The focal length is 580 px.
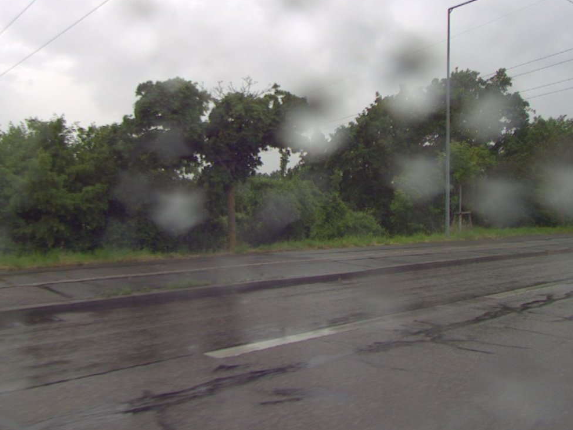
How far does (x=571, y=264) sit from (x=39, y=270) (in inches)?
502

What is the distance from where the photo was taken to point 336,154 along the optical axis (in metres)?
30.1

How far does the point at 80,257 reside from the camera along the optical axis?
1164cm

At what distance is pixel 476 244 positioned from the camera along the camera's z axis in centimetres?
1987

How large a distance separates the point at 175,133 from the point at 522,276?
8.39 m

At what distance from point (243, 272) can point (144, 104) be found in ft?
15.4

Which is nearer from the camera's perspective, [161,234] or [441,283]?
[441,283]

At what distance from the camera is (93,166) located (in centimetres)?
1534

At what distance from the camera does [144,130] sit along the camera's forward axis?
14.0m

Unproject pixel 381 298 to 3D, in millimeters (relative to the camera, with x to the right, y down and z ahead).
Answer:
(1455, 1256, 9430)

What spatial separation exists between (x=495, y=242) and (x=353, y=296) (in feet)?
42.3

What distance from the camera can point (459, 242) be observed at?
67.4ft

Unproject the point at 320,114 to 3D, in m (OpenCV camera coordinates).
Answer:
(0.87, -2.57, 15.62)

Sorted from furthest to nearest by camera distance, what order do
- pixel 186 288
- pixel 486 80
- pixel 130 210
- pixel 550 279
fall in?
pixel 486 80
pixel 130 210
pixel 550 279
pixel 186 288

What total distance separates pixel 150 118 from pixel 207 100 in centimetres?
150

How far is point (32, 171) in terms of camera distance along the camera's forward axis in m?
12.1

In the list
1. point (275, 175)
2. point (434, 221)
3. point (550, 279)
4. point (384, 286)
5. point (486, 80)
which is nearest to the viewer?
point (384, 286)

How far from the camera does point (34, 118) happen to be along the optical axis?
13600mm

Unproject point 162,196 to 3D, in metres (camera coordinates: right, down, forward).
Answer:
(-3.28, -0.47, 15.05)

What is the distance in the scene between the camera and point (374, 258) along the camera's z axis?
1440 centimetres

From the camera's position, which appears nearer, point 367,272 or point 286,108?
point 367,272

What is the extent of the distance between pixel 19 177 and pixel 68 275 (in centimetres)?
370

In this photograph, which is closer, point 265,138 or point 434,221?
point 265,138
